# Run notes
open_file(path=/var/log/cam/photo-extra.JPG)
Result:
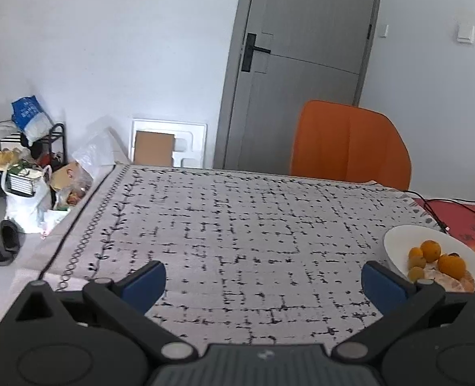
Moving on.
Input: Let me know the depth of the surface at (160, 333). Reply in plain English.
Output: Somewhere near 6.7cm.
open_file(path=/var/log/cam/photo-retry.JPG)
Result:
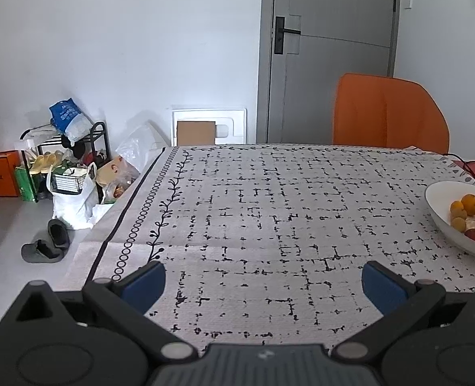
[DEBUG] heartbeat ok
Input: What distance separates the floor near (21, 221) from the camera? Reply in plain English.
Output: Around 159.7cm.
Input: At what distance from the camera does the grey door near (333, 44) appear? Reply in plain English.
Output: Roughly 159.6cm.
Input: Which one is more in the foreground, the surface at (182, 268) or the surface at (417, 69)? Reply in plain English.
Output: the surface at (182, 268)
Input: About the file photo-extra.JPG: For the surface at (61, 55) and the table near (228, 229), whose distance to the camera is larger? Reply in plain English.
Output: The surface at (61, 55) sits farther back.
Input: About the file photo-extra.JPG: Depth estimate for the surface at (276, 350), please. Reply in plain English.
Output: Close to 5.9cm.
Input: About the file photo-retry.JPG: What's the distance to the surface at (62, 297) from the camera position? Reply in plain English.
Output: I'd estimate 8.4cm.
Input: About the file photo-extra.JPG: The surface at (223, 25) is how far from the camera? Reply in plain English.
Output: Its depth is about 153.1cm.
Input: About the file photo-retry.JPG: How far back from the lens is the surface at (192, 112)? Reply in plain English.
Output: 179.0cm or so.
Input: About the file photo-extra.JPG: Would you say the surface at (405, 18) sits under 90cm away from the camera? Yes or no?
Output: no
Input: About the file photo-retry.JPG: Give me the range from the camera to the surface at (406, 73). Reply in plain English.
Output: The depth is 150.5cm.
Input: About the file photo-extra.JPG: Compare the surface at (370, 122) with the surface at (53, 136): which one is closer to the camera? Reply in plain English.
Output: the surface at (370, 122)
